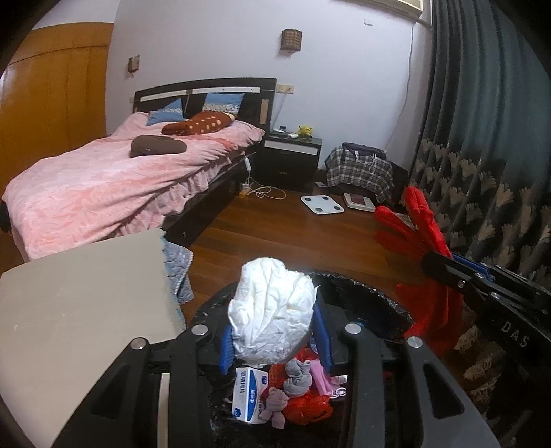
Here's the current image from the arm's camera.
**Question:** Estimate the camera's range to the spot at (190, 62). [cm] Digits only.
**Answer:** 162.8

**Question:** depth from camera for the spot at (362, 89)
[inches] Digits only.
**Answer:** 59.7

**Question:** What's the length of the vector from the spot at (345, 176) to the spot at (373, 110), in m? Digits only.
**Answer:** 0.747

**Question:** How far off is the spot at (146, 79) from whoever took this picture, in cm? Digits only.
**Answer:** 176.8

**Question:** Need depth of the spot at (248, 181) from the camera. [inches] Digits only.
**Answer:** 65.8

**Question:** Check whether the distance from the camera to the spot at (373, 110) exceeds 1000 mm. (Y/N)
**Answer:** Y

